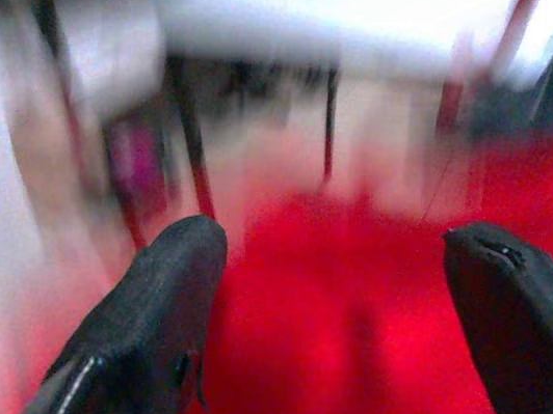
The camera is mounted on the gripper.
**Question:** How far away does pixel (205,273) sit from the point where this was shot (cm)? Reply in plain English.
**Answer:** Pixel (205,273) sits about 8.6 cm away.

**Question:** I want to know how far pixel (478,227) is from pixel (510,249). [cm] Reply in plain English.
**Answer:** Approximately 1.3 cm.

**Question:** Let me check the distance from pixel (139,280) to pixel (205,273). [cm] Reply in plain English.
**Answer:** ~1.9 cm

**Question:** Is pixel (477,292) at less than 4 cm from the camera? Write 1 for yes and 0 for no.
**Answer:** 0

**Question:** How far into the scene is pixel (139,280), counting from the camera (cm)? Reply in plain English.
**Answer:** 6.9 cm or so.

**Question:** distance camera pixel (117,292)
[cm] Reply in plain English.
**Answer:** About 6.7 cm from the camera.

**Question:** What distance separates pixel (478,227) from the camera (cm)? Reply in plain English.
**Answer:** Maybe 8.6 cm.

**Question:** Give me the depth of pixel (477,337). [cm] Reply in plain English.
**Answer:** About 8.4 cm.

